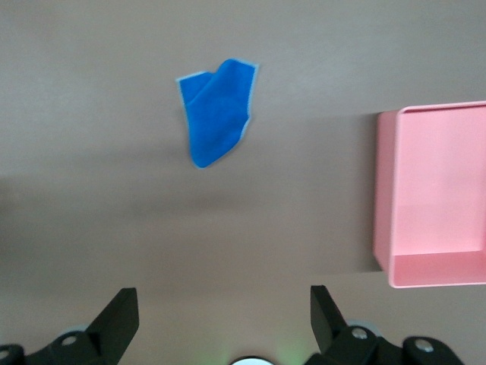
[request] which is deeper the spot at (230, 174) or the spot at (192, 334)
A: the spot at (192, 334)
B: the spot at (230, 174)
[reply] A
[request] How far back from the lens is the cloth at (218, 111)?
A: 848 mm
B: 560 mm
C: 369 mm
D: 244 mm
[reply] B
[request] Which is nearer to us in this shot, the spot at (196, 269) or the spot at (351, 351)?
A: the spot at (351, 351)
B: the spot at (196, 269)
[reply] A
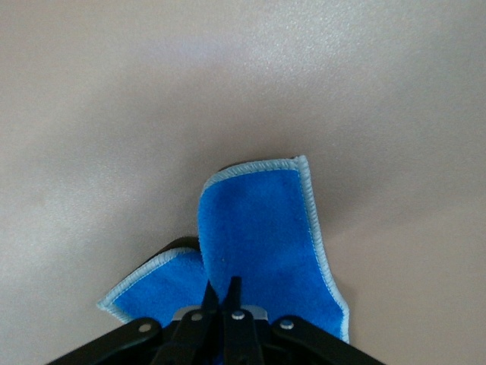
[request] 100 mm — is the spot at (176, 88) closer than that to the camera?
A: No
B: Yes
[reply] A
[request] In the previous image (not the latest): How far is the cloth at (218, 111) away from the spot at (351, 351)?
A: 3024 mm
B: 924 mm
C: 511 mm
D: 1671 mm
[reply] C
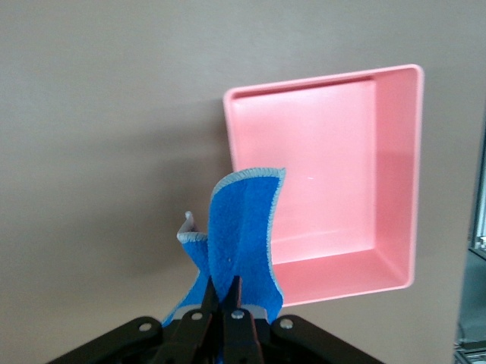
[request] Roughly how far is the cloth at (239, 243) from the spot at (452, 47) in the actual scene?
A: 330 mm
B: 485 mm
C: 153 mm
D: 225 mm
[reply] B
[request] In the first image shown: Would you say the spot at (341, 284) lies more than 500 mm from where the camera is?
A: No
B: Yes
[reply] B
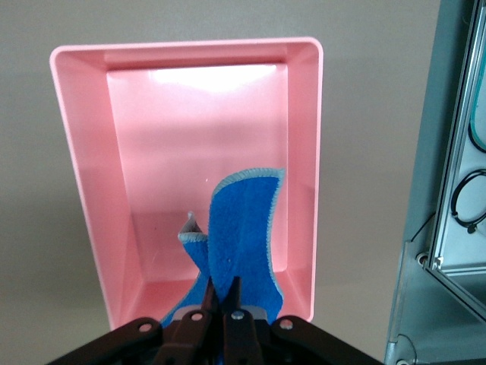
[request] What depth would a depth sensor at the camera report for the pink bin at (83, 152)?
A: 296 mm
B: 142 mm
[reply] A
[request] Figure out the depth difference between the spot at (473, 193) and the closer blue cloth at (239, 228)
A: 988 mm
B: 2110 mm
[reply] A
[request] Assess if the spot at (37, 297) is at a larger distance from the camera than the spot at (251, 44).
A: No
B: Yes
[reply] B
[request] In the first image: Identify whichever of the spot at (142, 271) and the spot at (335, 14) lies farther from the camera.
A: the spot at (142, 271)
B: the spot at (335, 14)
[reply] A
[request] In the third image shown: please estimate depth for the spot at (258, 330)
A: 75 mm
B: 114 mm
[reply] B
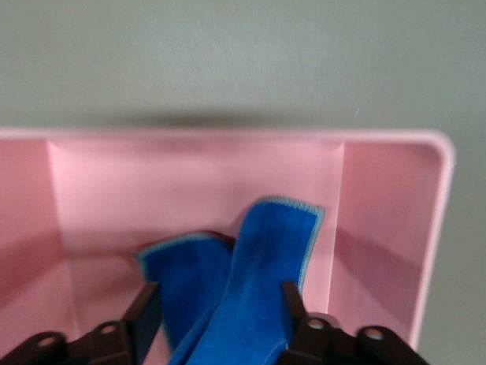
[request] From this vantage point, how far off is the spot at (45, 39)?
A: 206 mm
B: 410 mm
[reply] A
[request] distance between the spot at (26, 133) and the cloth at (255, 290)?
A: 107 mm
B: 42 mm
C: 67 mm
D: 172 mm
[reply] D
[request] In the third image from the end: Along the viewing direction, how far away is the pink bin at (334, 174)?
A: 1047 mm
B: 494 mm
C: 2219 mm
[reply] B
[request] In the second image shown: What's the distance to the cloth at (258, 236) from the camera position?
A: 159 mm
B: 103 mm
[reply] A
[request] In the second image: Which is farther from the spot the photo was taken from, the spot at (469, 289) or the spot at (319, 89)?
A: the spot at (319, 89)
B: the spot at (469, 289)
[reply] B
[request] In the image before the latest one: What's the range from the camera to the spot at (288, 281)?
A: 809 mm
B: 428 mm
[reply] B
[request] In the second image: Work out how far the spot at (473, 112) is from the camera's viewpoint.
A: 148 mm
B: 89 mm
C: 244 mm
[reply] A
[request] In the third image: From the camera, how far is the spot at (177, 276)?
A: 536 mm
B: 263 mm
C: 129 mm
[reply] A
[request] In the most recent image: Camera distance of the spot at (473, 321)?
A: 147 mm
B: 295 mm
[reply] B
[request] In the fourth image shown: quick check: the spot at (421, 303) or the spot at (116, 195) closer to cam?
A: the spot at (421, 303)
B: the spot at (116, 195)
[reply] B
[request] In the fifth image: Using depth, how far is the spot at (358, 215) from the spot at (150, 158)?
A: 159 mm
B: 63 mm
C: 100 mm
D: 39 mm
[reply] A
